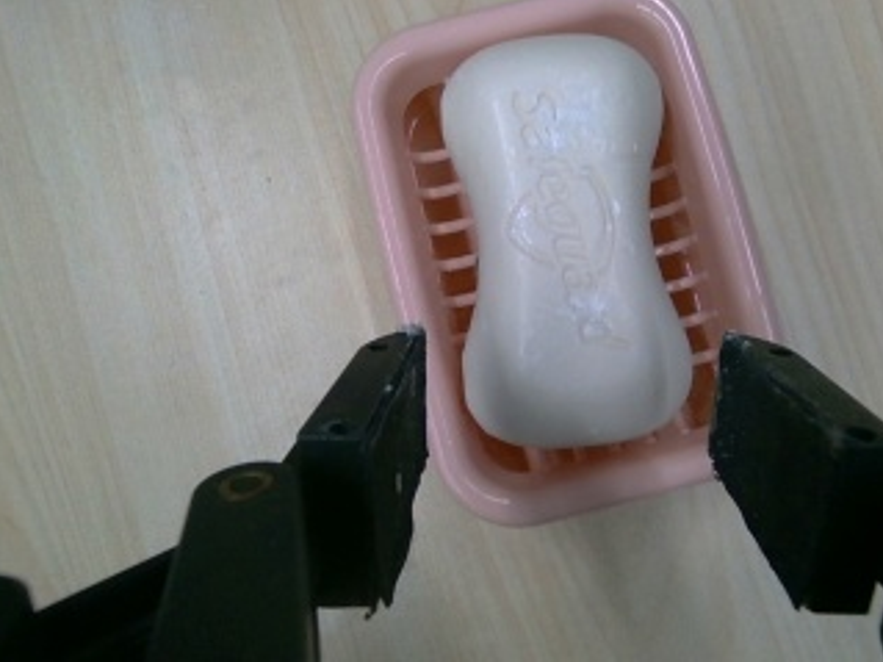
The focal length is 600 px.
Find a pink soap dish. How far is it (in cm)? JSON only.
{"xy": [521, 486], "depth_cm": 13.7}
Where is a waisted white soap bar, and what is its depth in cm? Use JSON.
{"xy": [574, 350], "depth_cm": 12.2}
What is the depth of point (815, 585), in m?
0.07
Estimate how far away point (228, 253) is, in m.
0.17
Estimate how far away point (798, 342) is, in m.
0.17
